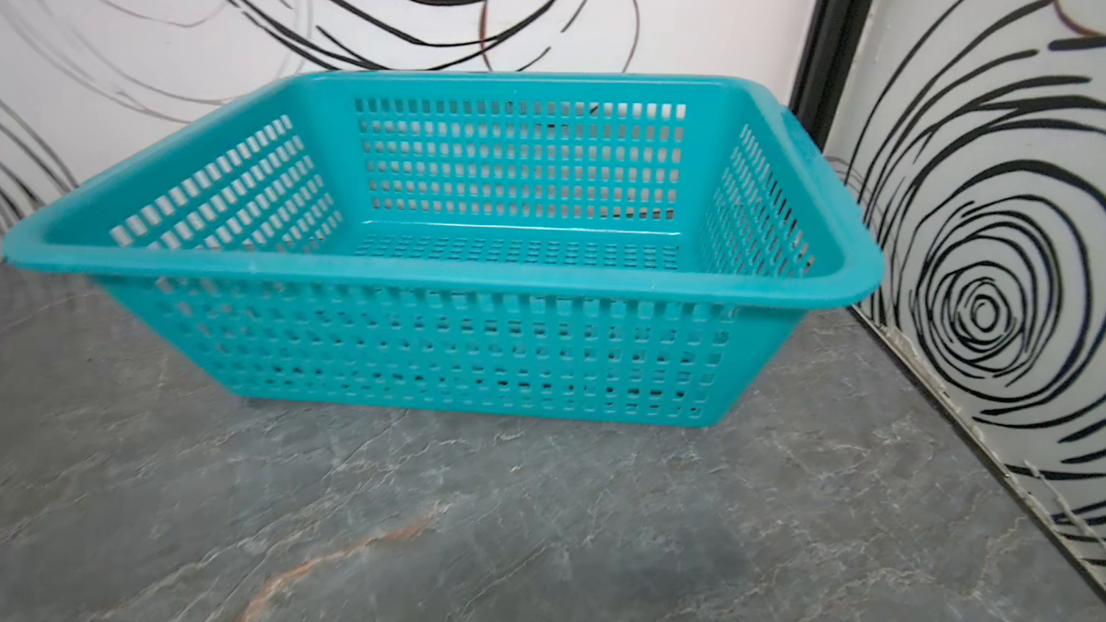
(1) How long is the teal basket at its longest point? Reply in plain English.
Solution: Around 34.9 centimetres long.
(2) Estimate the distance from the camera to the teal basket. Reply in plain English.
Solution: That's 17.9 centimetres.
